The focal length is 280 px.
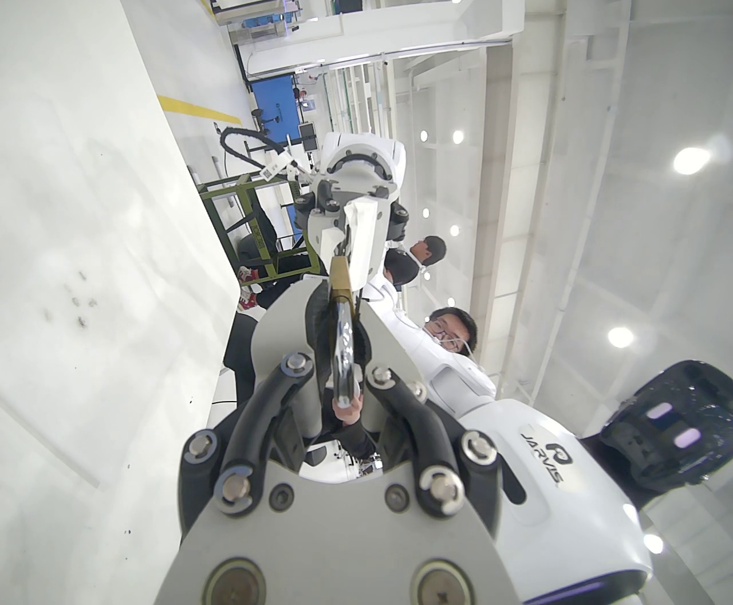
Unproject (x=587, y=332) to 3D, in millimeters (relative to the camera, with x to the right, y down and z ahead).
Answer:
(2934, 322, 3215)

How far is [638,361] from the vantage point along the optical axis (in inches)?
105.20

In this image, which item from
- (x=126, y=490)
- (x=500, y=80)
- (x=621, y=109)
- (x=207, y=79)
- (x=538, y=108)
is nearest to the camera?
(x=126, y=490)

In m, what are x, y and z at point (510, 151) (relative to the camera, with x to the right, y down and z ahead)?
(2.069, -1.958, 3.370)

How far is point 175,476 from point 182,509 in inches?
13.43

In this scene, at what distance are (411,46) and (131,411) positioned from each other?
16.644 feet

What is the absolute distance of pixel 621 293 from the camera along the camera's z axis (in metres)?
2.744

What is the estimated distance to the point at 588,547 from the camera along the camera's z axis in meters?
0.278

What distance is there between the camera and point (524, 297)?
414.3 centimetres

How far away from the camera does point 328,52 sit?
147.44 inches

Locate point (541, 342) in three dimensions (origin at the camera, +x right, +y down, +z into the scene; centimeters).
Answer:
(287.3, 54.3, 397.0)

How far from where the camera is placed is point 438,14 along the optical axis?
11.109ft

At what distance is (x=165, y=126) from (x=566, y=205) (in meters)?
4.128

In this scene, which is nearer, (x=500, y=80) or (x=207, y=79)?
(x=207, y=79)

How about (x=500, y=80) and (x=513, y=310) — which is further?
(x=513, y=310)

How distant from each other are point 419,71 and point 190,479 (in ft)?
21.258

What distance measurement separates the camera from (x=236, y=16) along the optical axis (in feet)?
11.670

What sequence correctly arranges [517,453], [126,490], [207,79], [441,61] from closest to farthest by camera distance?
[126,490]
[517,453]
[207,79]
[441,61]

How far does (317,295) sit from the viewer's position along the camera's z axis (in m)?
0.121

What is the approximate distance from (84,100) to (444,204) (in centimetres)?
561.0

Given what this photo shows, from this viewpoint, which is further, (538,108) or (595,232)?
(538,108)

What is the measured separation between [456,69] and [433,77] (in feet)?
1.822

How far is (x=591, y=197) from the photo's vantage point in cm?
283.4
